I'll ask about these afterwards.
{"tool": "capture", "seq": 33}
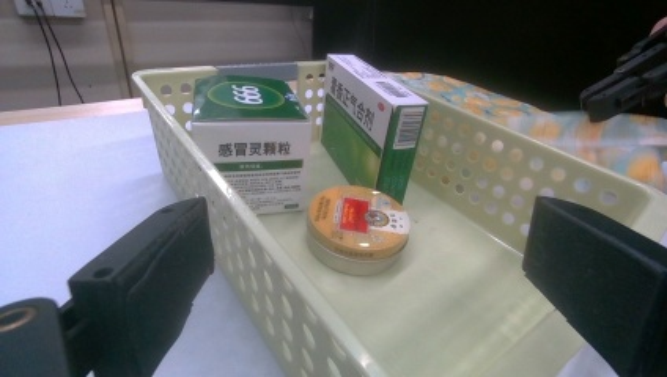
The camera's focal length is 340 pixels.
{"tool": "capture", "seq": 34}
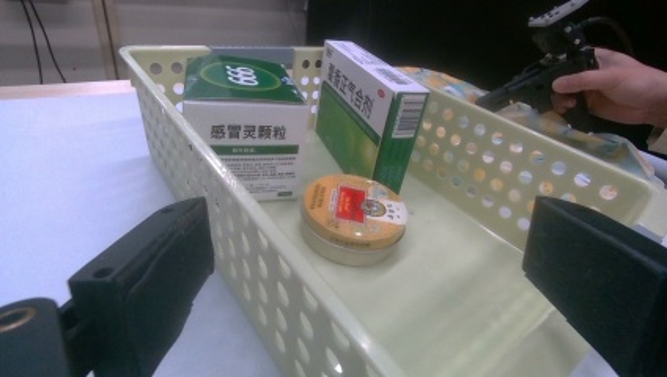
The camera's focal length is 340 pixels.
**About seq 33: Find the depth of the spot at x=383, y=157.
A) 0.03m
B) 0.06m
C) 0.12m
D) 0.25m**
D

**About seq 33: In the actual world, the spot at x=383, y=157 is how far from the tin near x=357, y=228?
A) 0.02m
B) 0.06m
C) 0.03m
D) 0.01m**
B

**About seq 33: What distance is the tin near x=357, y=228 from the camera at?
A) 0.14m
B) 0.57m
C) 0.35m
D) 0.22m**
D

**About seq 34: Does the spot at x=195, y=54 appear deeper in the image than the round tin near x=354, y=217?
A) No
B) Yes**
B

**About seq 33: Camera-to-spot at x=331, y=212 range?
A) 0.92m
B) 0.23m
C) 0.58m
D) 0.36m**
B

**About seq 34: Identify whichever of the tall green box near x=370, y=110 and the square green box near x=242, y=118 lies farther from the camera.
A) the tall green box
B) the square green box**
A

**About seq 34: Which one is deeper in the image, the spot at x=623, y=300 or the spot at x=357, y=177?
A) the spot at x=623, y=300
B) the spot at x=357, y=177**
B

